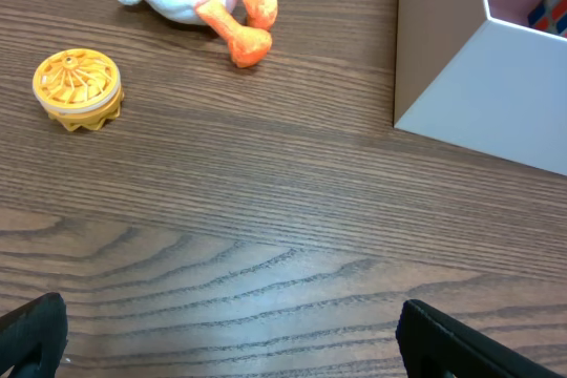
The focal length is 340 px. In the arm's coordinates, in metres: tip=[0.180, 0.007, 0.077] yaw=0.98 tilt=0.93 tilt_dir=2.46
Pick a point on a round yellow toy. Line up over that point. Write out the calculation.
Round yellow toy: pixel (78, 89)
Spot straight below the gripper: (210, 333)
Gap right in the image ≈ -0.086 m
Gap up in the image ≈ 0.130 m
Image right, in the arm's axes = (cos(yaw), sin(yaw)) = (cos(0.98), sin(0.98)) = (0.557, 0.830)
Image up, in the arm's axes = (-sin(yaw), cos(yaw)) = (-0.830, 0.557)
Move = gap right × image right + gap up × image up = -0.086 × (0.557, 0.830) + 0.130 × (-0.830, 0.557) = (-0.156, 0.001) m
Goal = tip + move = (0.180, 0.007) + (-0.156, 0.001) = (0.024, 0.008) m
Distance to move = √((-0.156)² + 0.001²) = 0.156 m
Already lined up (within 0.02 m)? 0.156 ≥ 0.02, so no
